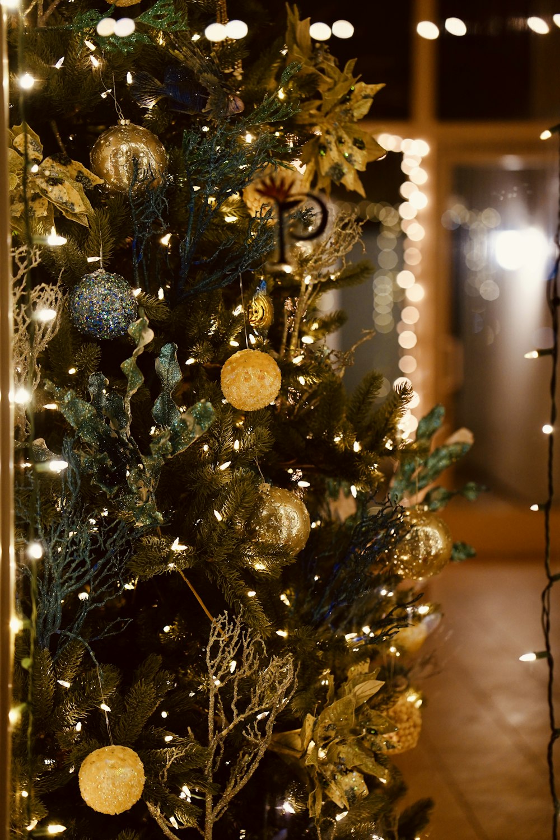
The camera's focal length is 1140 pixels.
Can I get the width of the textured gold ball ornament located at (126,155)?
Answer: About 0.3 feet.
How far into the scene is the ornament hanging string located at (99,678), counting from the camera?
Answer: About 4.6 feet.
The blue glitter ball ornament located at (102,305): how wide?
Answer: About 0.3 feet.
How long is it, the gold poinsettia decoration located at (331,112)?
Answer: About 0.9 feet.
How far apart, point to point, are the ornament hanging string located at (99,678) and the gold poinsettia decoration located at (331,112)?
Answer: About 2.8 feet.
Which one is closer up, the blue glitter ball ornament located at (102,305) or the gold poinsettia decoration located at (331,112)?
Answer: The blue glitter ball ornament.
